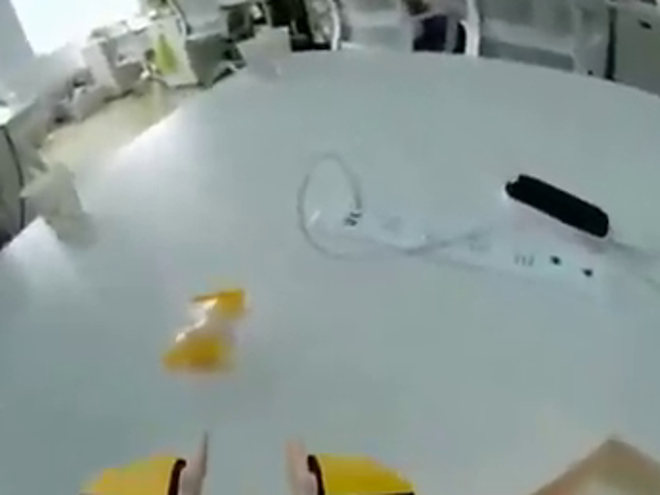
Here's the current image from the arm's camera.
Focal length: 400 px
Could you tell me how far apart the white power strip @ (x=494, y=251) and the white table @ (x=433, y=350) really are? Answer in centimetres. Around 12.0 cm.
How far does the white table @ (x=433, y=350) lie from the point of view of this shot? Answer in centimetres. Around 28.1 cm.
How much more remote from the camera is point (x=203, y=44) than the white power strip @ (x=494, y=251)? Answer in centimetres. Around 284.8 cm.
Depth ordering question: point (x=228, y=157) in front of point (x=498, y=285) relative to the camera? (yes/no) No.
